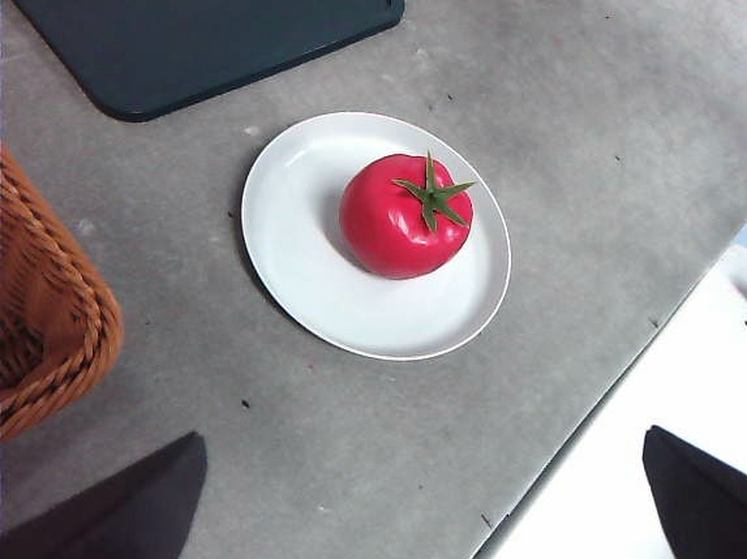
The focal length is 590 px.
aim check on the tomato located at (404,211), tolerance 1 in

yep

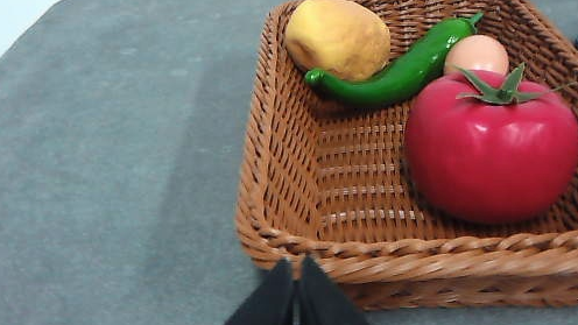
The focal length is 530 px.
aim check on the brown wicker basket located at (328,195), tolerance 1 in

nope

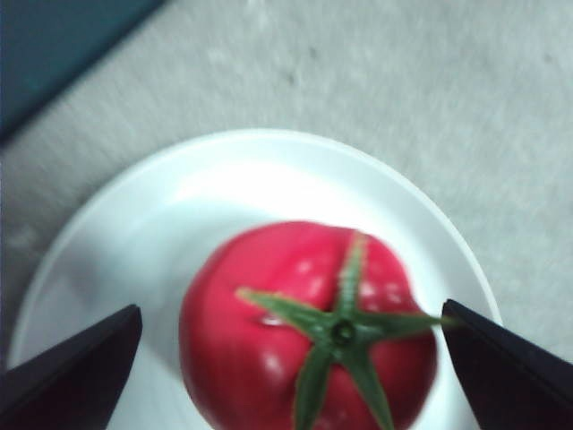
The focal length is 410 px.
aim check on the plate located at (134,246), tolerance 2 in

nope

